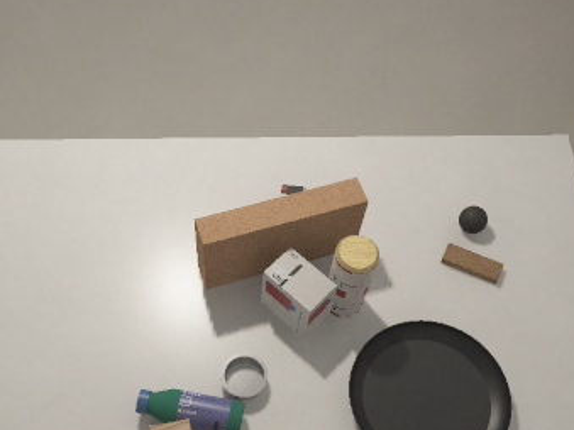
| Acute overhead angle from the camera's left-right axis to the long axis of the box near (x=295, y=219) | 20° |
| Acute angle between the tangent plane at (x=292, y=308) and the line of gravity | 1° |
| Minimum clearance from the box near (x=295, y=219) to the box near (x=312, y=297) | 0.015 m |
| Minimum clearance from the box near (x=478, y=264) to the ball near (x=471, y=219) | 0.026 m |
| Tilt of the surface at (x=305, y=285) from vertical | 90° |
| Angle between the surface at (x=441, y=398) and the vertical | 90° |
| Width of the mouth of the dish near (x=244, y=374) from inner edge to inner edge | 0.050 m |
